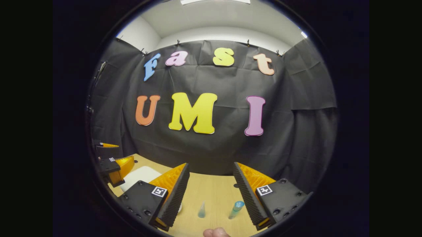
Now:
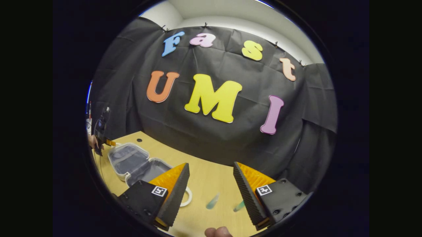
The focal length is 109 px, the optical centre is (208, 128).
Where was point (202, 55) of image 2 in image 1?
[177, 74]
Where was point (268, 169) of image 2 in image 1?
[266, 170]
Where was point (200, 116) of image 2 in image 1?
[184, 132]
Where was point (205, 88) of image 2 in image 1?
[183, 105]
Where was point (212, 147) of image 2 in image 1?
[202, 160]
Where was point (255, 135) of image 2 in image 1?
[240, 140]
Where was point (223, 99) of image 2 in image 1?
[201, 112]
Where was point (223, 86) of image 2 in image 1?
[199, 99]
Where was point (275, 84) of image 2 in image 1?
[252, 84]
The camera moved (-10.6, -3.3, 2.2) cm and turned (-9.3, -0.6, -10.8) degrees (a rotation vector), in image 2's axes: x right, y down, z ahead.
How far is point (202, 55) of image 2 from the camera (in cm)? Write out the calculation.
Same point in image 1: (177, 74)
Lens distortion: too large to triangulate
Estimated depth ≈ 69.6 cm
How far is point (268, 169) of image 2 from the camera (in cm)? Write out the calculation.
Same point in image 1: (266, 170)
Lens distortion: too large to triangulate
Estimated depth ≈ 82.3 cm
